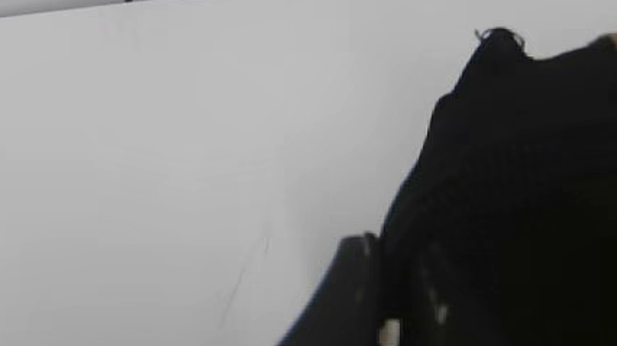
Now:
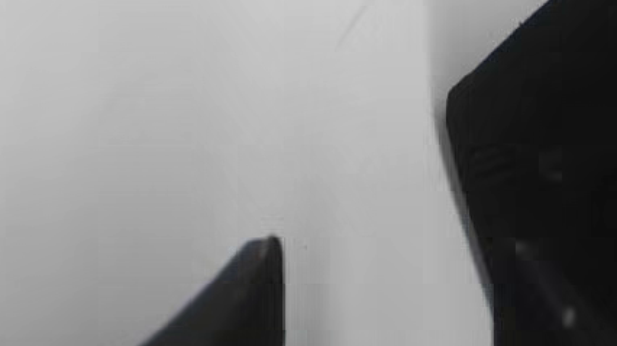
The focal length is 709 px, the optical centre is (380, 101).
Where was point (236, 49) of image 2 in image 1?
out of view
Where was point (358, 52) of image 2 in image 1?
[222, 312]
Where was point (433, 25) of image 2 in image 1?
[291, 263]
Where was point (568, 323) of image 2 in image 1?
on the gripper
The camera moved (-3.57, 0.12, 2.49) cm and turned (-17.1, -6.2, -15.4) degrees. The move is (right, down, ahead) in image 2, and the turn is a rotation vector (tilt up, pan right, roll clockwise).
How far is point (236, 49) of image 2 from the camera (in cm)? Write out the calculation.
Same point in image 1: out of view, so can't triangulate
Depth by eye ≈ 30.6 cm
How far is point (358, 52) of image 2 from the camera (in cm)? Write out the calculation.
Same point in image 1: (222, 312)
Lens distortion: small
Corrected for the turn = (222, 312) rotated by (17.1, 6.2, 15.4) degrees = (285, 58)
Parallax in x = 285 − 358 = -73 px
Pixels from centre = 285 − 380 = -95 px
Depth = (focal length × move right − pixels from centre × move ahead) / parallax = (709 × (-3.57) − (-95) × 2.49) / (-73) = (-2531.13 − (-236.55)) / (-73) = -2294.58 / (-73) = 31.4 cm
